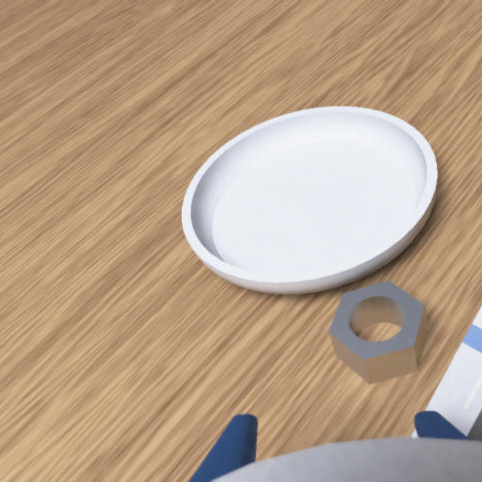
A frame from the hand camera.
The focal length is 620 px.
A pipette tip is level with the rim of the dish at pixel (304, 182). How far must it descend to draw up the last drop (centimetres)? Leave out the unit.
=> 1
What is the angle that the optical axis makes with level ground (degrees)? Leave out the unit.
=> 42
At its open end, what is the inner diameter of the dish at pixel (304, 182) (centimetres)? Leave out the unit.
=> 9
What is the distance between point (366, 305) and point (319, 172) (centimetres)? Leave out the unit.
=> 8
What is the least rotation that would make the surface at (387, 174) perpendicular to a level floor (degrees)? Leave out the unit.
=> 90
